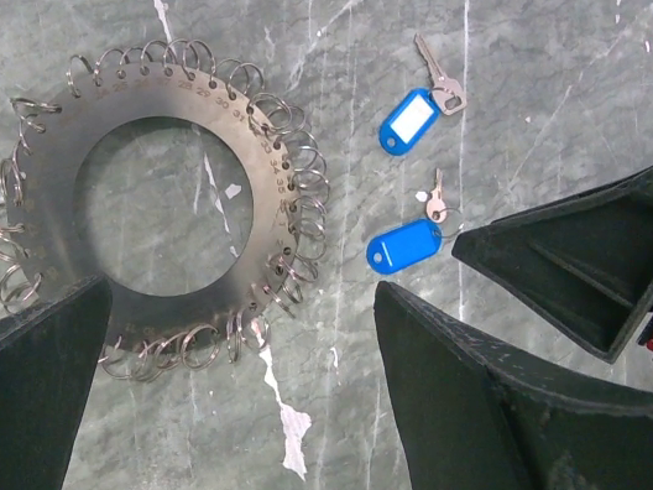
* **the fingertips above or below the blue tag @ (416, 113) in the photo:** Below.
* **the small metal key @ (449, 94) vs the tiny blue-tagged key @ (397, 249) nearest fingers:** The tiny blue-tagged key.
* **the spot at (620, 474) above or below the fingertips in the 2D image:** Below.
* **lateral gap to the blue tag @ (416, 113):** Right by 89mm.
